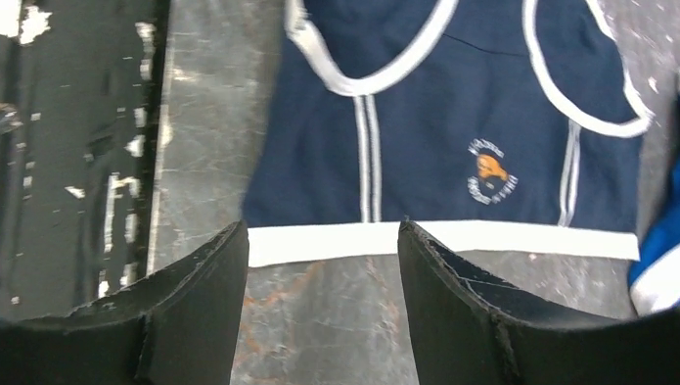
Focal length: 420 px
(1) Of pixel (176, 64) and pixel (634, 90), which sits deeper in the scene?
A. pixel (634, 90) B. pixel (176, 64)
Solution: A
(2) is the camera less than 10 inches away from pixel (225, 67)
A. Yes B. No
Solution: A
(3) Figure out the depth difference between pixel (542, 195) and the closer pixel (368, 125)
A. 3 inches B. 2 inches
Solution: B
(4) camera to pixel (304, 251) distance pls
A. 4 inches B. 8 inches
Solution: B
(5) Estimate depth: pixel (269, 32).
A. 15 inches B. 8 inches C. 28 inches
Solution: B
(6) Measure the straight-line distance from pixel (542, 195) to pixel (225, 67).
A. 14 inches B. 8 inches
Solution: B
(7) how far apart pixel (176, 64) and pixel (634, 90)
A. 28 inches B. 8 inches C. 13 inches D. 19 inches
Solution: C
